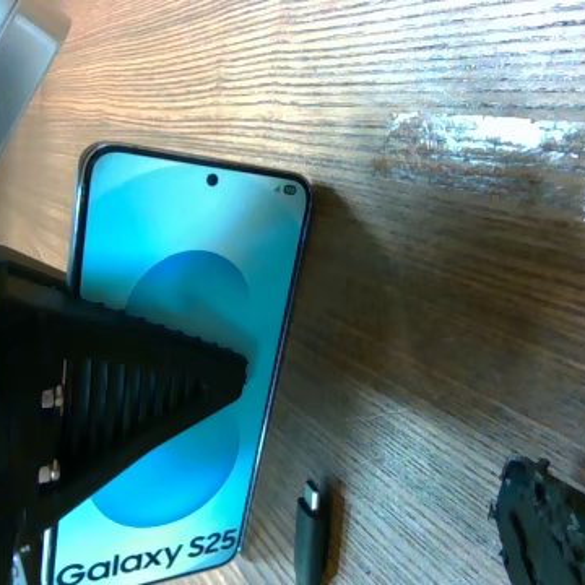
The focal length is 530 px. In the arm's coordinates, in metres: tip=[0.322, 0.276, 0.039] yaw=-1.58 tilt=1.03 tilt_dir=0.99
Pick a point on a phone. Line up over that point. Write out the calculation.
Phone: at (190, 225)
Where the gripper would land: (440, 445)
Gap right in the picture ≈ -0.046 m
Gap up in the picture ≈ 0.055 m
Picture right, in the arm's axes = (cos(yaw), sin(yaw)) = (cos(-1.58), sin(-1.58)) = (-0.009, -1.000)
Picture up, in the arm's axes = (-sin(yaw), cos(yaw)) = (1.000, -0.009)
Move = gap right × picture right + gap up × picture up = -0.046 × (-0.009, -1.000) + 0.055 × (1.000, -0.009) = (0.055, 0.046) m
New position = tip + move = (0.322, 0.276) + (0.055, 0.046) = (0.377, 0.322) m
Distance to move = √(0.055² + 0.046²) = 0.072 m
Already lined up (within 0.02 m)? 0.072 ≥ 0.02, so no
